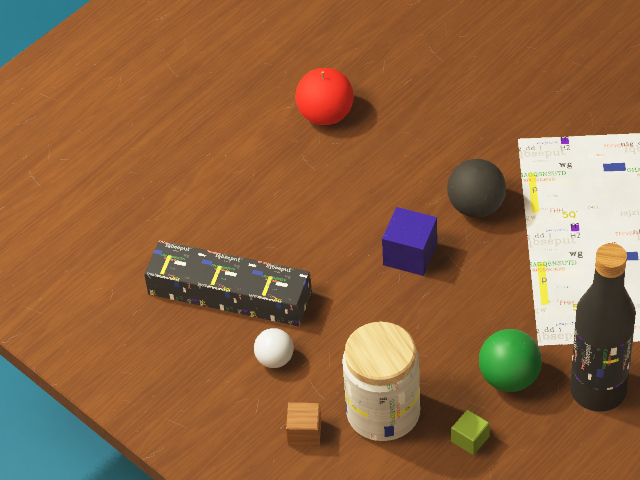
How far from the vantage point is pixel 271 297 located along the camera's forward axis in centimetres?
221.4

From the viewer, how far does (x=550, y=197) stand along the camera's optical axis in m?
2.33

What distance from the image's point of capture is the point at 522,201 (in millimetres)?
2329

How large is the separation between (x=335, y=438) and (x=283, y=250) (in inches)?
10.25

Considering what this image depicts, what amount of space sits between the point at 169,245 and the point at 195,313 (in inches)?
3.22

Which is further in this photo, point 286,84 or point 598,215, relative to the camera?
point 286,84

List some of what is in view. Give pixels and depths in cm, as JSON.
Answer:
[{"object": "ball", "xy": [273, 348], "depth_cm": 217.3}, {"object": "cube", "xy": [470, 432], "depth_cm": 210.5}]

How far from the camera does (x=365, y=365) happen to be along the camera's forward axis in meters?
2.06

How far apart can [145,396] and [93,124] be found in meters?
0.40

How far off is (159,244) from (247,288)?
0.392 ft

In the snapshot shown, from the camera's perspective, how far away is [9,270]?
2307 mm

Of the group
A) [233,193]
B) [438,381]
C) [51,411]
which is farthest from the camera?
[51,411]

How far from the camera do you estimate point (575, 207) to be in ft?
7.61

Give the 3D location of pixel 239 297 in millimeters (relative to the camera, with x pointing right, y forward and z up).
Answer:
(-88, 2225, -63)

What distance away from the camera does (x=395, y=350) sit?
206.7 cm

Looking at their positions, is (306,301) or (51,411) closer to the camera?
(306,301)

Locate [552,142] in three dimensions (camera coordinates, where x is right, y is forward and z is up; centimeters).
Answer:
(27.2, 238.1, 11.4)

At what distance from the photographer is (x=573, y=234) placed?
7.530 feet
